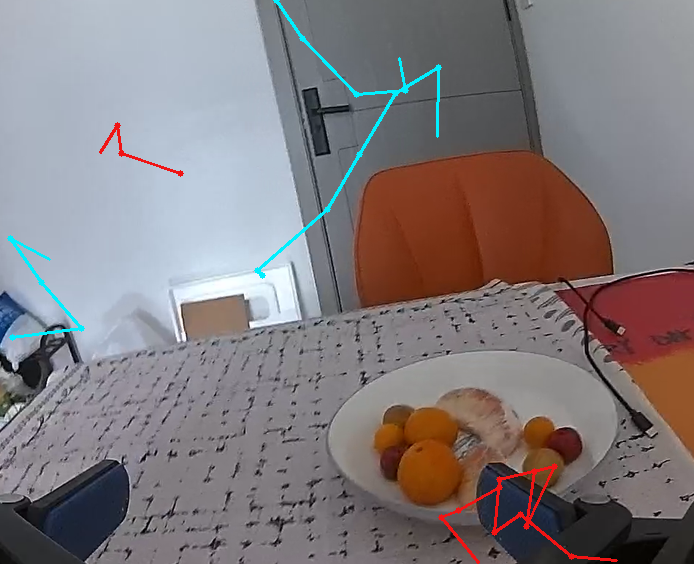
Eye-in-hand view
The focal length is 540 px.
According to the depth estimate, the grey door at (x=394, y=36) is 173 centimeters from the camera.
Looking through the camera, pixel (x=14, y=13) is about 163 centimeters away.
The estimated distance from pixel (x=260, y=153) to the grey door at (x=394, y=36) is 62 centimeters.
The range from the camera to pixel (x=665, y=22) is 91 centimeters.
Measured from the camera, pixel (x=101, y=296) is 195 centimeters away.
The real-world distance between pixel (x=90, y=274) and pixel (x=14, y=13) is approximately 111 centimeters.
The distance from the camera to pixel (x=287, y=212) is 189 centimeters.
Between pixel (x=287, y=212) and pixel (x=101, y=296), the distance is 79 centimeters.
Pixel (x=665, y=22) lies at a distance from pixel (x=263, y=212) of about 141 centimeters.
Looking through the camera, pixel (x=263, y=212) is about 189 centimeters away.
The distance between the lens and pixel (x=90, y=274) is 193 centimeters.
